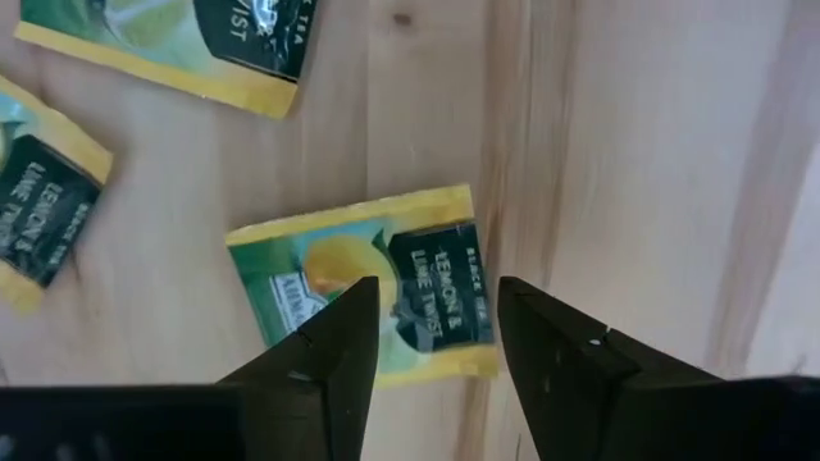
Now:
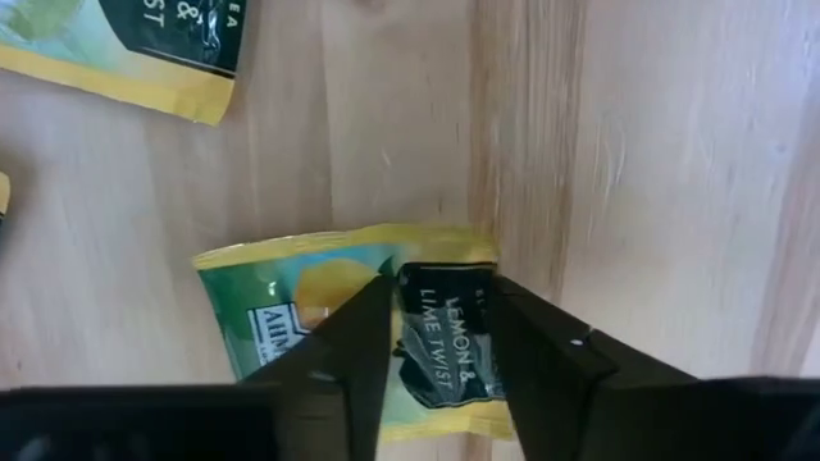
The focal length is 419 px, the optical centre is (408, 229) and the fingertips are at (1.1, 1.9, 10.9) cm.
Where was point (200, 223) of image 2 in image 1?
[257, 196]
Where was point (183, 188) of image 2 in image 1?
[246, 167]
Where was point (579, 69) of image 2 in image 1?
[572, 90]
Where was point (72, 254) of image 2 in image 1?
[149, 219]
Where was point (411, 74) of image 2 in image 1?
[437, 85]
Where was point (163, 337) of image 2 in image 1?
[215, 292]
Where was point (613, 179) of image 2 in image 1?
[597, 178]
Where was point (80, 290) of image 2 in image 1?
[152, 250]
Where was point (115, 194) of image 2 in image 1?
[190, 170]
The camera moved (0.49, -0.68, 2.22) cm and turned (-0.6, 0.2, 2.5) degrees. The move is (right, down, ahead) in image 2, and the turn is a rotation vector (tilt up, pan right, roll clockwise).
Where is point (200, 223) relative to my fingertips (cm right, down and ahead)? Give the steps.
Same point in image 1: (257, 196)
Lens distortion: small
Without the rotation = (257, 196) rotated by (0.6, -0.2, -2.5) degrees = (254, 198)
Disparity in x = 254 - 200 = 54 px
Pixels from centre = 254 - 408 = -154 px
Depth = (focal length × move right - pixels from centre × move ahead) / disparity = (419 × 0.49 - (-154) × 2.22) / 54 = (205.31 - (-341.88)) / 54 = 547.19 / 54 = 10.1 cm
Right of the camera = (x - centre x) × depth / focal length = (200 - 408) × 10.1 / 419 = -5.0 cm
Down from the camera = (y - centre y) × depth / focal length = (223 - 229) × 10.1 / 419 = -0.1 cm
Offset = (right, down, depth) - fingertips = (-5.0, -0.1, 10.1) - (1.1, 1.9, 10.9) = (-6.1, -2.0, -0.8) cm
If I closed now, would that point be between the fingertips? no
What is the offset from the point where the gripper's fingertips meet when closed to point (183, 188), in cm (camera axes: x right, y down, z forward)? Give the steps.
Same point in image 1: (246, 167)
Lens distortion: small
Without the rotation = (246, 167) rotated by (0.6, -0.2, -2.5) degrees = (241, 170)
Disparity in x = 241 - 183 = 58 px
Pixels from centre = 241 - 408 = -167 px
Depth = (focal length × move right - pixels from centre × move ahead) / disparity = (419 × 0.49 - (-167) × 2.22) / 58 = (205.31 - (-370.74)) / 58 = 576.05 / 58 = 9.9 cm
Right of the camera = (x - centre x) × depth / focal length = (183 - 408) × 9.9 / 419 = -5.3 cm
Down from the camera = (y - centre y) × depth / focal length = (188 - 229) × 9.9 / 419 = -1.0 cm
Offset = (right, down, depth) - fingertips = (-5.3, -1.0, 9.9) - (1.1, 1.9, 10.9) = (-6.4, -2.9, -1.0) cm
If I closed now, would that point be between the fingertips? no
